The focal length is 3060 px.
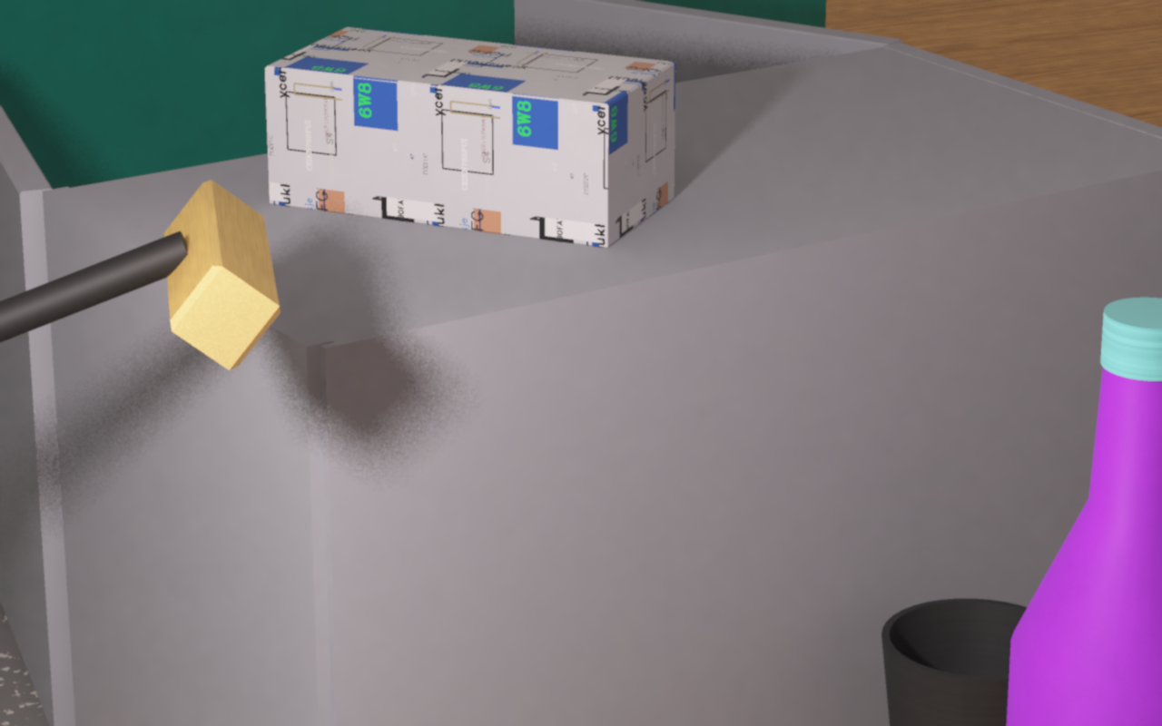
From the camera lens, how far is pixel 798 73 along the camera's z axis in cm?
141.2

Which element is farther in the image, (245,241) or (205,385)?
(205,385)

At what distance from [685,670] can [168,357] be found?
9.29 inches

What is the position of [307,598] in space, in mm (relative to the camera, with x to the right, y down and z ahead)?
(-98, 85, 1099)

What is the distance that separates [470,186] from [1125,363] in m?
0.326

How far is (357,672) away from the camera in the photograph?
1.110 m

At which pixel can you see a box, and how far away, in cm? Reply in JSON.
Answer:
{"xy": [472, 135], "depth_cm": 117.3}

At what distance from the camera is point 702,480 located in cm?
117.6

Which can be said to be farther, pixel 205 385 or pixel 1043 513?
pixel 1043 513

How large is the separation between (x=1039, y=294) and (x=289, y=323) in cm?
33.4

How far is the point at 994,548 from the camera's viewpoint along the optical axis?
4.187 ft

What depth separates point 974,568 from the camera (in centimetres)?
127.3

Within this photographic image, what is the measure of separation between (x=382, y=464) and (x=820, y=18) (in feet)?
3.253

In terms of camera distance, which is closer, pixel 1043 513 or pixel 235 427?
pixel 235 427

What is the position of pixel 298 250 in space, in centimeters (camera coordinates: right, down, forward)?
(-10.8, -4.3, 116.5)

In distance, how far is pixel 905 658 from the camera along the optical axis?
3.884 ft

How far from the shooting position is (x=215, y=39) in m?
1.842

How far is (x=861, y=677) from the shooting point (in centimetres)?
125.5
